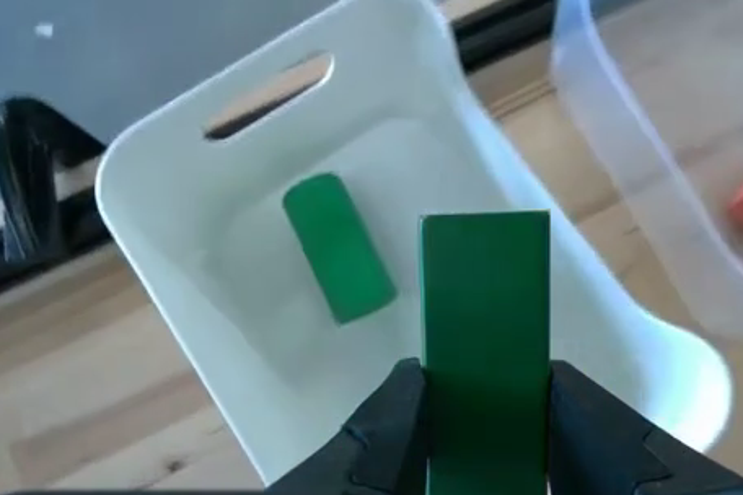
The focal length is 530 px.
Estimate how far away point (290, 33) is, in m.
0.189
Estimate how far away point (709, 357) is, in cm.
16.9
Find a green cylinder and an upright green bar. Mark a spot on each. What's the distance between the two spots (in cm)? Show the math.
Green cylinder: pixel (339, 245), depth ≈ 23.6 cm
Upright green bar: pixel (483, 367), depth ≈ 9.3 cm
Gap across the image ≈ 6.3 cm
Depth gap = 23.6 - 9.3 = 14.3 cm
Distance = √(gap across the image² + depth gap²) = √(6.3² + 14.3²) = 15.6 cm
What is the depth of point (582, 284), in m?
0.220
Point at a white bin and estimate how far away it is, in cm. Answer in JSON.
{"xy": [207, 328], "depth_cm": 19.6}
